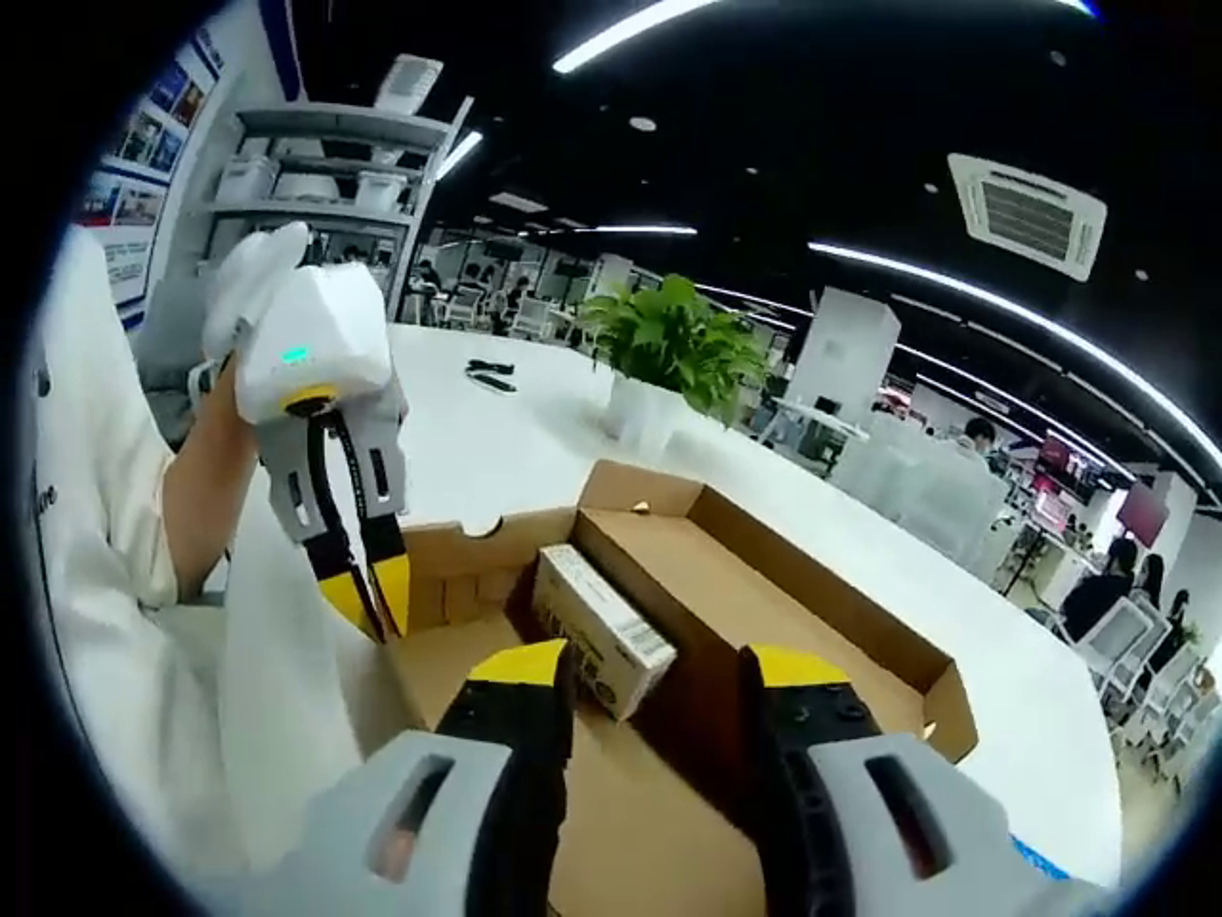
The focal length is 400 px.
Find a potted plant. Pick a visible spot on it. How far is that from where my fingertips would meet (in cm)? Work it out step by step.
Where the fingertips would meet: pixel (675, 629), depth ≈ 12.8 cm
Potted plant: pixel (676, 352), depth ≈ 67.0 cm
Ahead = object depth − fingertip depth = 67.0 − 12.8 = 54.2 cm
Right of the fingertips ≈ 4.8 cm
Down from the fingertips ≈ -24.9 cm
Straight-line distance = √(ahead² + right² + down²) = √(54.2² + 4.8² + (-24.9)²) = 59.8 cm
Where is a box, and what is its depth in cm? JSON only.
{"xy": [579, 606], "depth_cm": 24.5}
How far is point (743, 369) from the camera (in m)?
0.70
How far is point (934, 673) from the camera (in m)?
0.23
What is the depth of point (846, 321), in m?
4.56
